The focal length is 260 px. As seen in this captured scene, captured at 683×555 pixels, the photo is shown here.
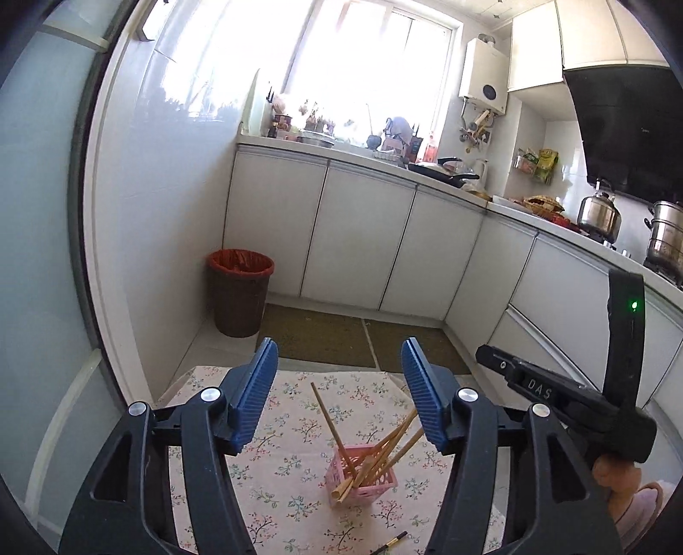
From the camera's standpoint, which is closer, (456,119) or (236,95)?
(236,95)

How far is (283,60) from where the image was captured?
117.1 cm

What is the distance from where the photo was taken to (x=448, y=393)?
82 mm

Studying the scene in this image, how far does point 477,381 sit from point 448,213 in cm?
80.4

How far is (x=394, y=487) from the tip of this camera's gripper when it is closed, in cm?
39.9

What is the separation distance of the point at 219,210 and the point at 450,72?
1.80 m

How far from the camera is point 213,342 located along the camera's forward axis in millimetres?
932

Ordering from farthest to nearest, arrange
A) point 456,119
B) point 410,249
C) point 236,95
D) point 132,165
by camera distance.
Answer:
1. point 456,119
2. point 410,249
3. point 236,95
4. point 132,165

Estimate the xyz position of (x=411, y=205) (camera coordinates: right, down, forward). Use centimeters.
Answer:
(31.6, -32.9, 112.4)

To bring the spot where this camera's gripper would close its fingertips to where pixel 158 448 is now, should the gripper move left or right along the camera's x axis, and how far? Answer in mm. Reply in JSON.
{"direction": "left", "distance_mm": 59}

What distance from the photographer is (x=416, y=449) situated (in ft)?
1.41

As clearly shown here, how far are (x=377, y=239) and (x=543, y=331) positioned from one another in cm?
80.4

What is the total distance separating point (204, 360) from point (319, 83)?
1713mm

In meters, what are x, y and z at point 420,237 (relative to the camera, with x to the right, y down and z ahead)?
(0.370, -0.193, 1.188)

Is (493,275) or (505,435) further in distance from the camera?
(493,275)

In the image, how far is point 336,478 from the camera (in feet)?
0.94

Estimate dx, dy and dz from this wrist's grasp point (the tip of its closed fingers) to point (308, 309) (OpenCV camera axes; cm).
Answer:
(-16.4, 12.1, 118.8)

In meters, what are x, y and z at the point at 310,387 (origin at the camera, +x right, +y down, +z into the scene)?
(-0.065, 0.232, 0.524)

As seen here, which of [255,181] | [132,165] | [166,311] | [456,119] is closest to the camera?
[132,165]

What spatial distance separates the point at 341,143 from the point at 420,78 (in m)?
0.81

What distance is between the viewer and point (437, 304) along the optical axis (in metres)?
1.36

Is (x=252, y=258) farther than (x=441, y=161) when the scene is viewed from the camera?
No

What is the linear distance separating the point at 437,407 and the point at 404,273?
1.22 meters

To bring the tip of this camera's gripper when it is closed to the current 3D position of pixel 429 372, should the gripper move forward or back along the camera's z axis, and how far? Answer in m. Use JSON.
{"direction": "back", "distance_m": 0.038}

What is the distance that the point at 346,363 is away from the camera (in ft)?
3.39

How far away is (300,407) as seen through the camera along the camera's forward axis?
47.3 cm

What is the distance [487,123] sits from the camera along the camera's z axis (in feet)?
4.52
